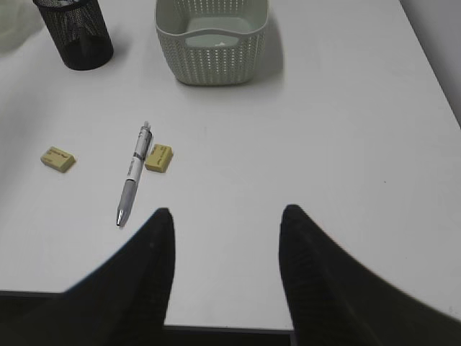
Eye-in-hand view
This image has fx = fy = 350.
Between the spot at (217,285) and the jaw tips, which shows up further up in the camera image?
the jaw tips
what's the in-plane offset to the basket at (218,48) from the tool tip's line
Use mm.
6 millimeters left, 18 millimeters up
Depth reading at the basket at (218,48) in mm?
435 millimeters
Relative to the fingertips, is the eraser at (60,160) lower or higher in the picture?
higher
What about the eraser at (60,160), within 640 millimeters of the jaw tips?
yes
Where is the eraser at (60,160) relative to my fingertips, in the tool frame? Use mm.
188 millimeters left, 96 millimeters down, 276 millimeters forward
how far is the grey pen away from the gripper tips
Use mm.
286 millimeters
